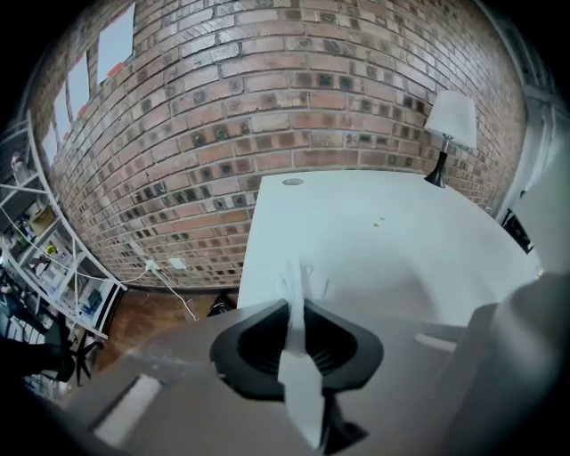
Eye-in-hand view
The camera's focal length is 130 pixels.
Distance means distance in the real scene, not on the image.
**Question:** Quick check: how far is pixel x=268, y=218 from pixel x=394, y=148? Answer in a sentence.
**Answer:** In the real scene, pixel x=268, y=218 and pixel x=394, y=148 are separated by 55.9 cm, point to point.

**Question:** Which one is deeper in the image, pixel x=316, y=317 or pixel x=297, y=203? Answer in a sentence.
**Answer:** Looking at pixel x=297, y=203 and pixel x=316, y=317, the one further back is pixel x=297, y=203.

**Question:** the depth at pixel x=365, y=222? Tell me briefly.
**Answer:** In camera coordinates, pixel x=365, y=222 has a depth of 20.8 cm.

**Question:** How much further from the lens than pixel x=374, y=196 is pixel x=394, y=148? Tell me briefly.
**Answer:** Relative to pixel x=374, y=196, pixel x=394, y=148 is further back by 11.2 cm.

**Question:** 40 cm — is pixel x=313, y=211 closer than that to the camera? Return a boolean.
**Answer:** true

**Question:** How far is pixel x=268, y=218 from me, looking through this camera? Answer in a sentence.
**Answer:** The distance between the camera and pixel x=268, y=218 comes out to 23.4 cm.

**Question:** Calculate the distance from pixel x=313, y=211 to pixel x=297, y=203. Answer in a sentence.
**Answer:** The segment joining pixel x=313, y=211 and pixel x=297, y=203 has a length of 4.3 cm.

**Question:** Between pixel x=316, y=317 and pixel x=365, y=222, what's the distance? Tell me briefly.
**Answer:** The distance separating pixel x=316, y=317 and pixel x=365, y=222 is roughly 18.1 cm.

